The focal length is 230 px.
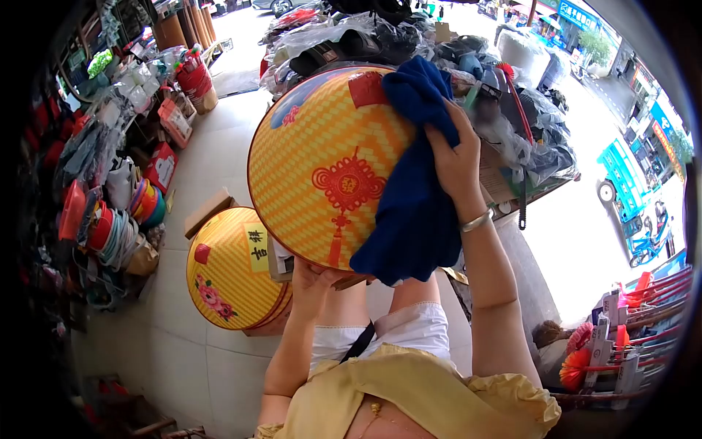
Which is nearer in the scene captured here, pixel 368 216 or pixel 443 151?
pixel 443 151

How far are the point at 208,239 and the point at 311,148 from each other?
46.6 cm

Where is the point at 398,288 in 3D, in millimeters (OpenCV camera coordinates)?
(139, 253, 711)

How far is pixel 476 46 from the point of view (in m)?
0.643

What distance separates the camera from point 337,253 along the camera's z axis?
314 millimetres

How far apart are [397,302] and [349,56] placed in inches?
30.19

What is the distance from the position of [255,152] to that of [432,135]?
285 millimetres

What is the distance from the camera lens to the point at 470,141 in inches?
9.00

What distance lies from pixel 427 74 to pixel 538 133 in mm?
580

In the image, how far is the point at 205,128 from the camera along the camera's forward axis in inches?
66.88

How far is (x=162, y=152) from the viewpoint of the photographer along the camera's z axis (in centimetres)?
133.2

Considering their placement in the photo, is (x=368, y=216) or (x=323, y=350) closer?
(x=368, y=216)

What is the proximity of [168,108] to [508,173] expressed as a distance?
2.472 meters

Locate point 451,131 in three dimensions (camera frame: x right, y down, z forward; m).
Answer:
(0.110, -0.093, 0.231)

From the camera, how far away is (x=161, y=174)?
1.315 metres

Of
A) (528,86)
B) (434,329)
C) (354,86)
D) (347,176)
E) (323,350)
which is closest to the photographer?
(354,86)

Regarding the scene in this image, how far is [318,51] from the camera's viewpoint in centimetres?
49.4

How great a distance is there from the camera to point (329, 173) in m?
0.266

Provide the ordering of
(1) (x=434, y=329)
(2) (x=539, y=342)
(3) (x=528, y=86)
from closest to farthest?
1. (1) (x=434, y=329)
2. (3) (x=528, y=86)
3. (2) (x=539, y=342)

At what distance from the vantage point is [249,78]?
2.107 metres

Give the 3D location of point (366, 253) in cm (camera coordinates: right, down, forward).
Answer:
(1.2, 5.3, 28.6)

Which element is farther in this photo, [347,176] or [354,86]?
[347,176]

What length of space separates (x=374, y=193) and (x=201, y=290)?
59.6cm
